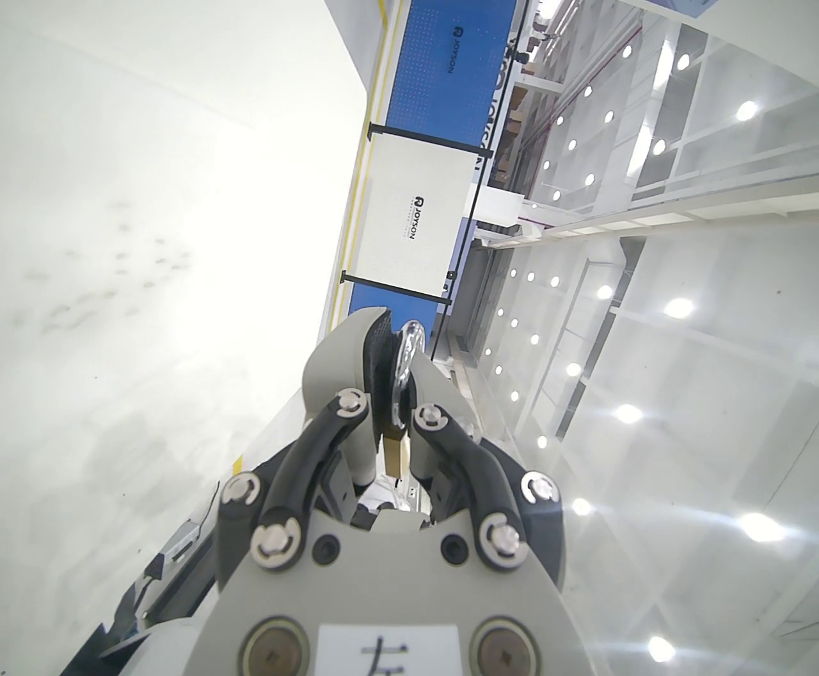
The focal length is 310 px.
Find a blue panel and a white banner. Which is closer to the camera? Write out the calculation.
Blue panel: at (449, 75), depth ~ 281.1 cm
White banner: at (412, 229), depth ~ 328.3 cm
Depths: 281.1 < 328.3
Closer: blue panel
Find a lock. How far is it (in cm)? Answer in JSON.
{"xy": [409, 363], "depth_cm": 11.3}
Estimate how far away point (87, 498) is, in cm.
20.3
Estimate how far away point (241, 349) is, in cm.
36.7
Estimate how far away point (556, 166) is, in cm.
536.5
